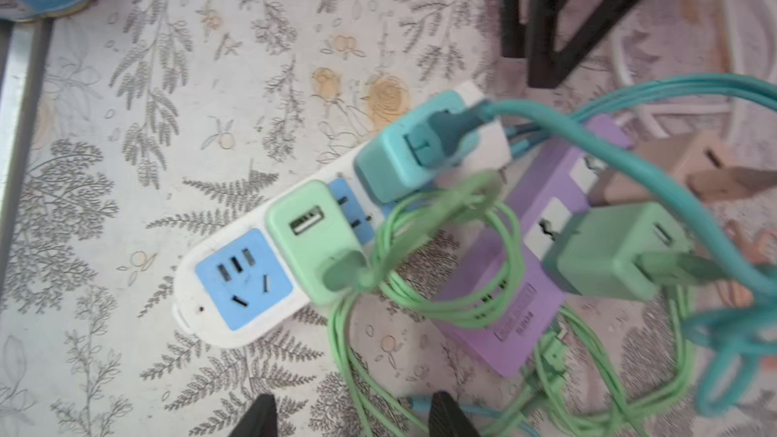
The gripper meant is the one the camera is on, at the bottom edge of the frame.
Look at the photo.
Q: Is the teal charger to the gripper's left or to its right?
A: Right
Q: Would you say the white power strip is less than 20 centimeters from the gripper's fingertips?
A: Yes
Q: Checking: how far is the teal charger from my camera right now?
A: ~13.0 centimeters
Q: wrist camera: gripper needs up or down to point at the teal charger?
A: Up
